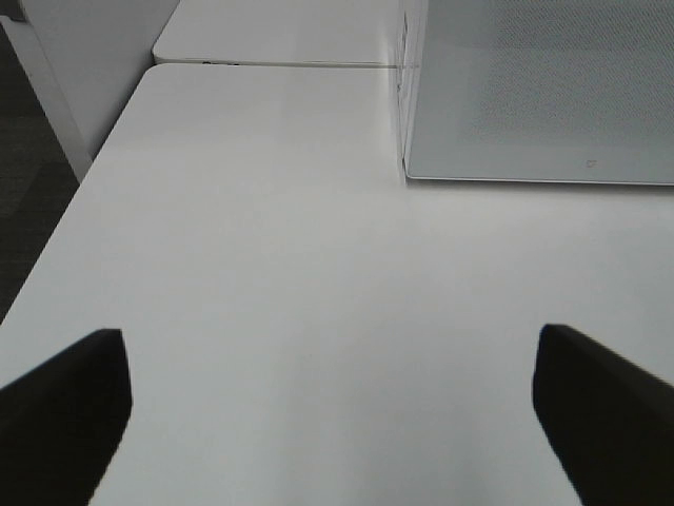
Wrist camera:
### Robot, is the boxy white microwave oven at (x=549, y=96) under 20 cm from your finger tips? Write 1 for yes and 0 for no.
0

